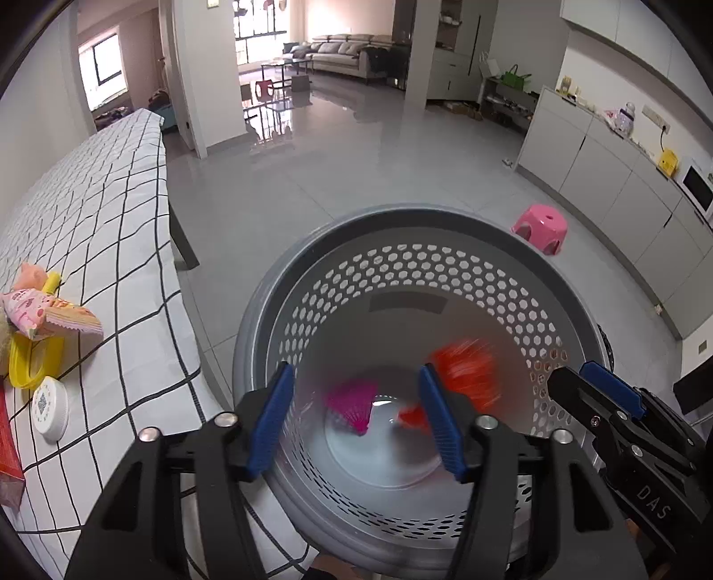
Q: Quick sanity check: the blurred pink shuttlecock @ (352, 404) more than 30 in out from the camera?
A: No
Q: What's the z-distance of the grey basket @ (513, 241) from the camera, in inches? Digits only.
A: 8
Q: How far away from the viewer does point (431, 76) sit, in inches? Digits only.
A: 90
